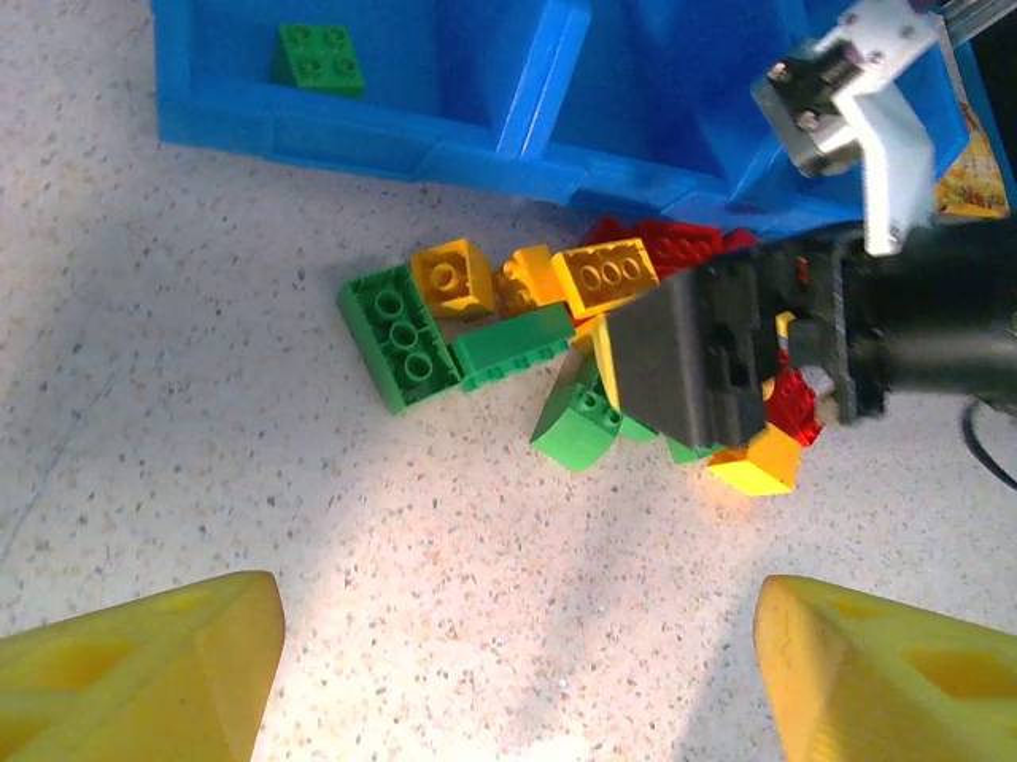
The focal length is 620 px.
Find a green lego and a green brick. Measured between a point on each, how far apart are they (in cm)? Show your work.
Green lego: at (407, 357), depth ≈ 28.2 cm
Green brick: at (506, 348), depth ≈ 29.3 cm
Difference in the image plane ≈ 4.5 cm
Depth difference = 29.3 - 28.2 = 1.1 cm
Straight-line distance = √(difference in the image plane² + depth difference²) = √(4.5² + 1.1²) = 4.6 cm
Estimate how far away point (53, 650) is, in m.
0.069
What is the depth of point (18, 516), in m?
0.221
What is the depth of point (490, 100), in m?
0.297
